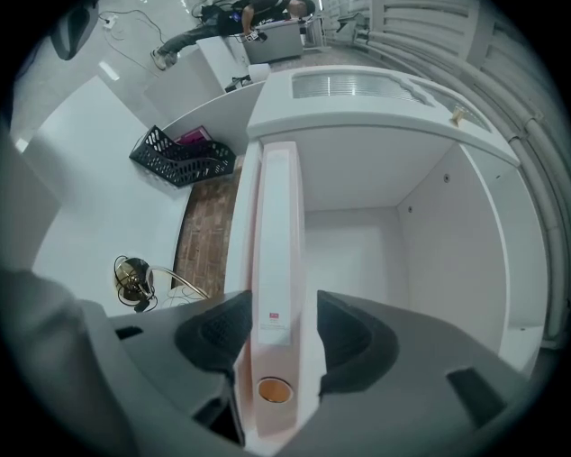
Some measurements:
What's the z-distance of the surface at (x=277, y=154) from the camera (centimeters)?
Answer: 14.1 cm
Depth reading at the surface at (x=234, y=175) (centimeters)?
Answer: 56.6 cm
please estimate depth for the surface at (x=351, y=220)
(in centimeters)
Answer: 32.9 cm
